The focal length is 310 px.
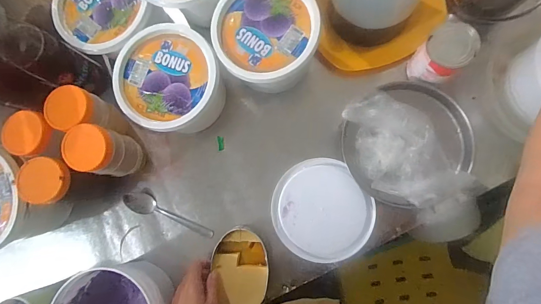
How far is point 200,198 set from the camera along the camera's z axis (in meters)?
0.575

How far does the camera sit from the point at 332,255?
0.525 m

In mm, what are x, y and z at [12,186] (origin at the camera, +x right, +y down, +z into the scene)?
(-397, 52, 472)

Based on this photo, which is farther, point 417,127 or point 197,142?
point 197,142

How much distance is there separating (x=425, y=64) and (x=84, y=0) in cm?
58.5

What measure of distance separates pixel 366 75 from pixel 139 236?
529 mm

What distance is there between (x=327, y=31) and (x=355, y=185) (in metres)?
0.287

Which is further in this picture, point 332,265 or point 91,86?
point 91,86

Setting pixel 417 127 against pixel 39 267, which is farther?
pixel 39 267

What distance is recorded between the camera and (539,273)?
0.717 feet

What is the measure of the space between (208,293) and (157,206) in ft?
0.624

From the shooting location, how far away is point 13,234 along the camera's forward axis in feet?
1.630

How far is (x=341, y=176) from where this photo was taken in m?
0.543

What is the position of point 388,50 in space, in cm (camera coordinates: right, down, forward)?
(21.6, -18.5, 55.8)

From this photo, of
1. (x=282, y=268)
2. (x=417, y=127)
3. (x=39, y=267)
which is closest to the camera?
(x=417, y=127)

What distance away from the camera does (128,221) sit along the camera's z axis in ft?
1.927

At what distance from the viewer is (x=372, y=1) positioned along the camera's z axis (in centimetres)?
41.4

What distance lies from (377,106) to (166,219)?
0.428 meters

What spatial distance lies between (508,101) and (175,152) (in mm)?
600

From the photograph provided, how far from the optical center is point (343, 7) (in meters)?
0.481

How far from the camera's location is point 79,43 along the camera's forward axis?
52.4cm

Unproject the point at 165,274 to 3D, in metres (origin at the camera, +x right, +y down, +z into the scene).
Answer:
(-0.190, 0.223, 0.556)

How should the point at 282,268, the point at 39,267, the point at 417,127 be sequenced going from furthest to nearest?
the point at 39,267, the point at 282,268, the point at 417,127
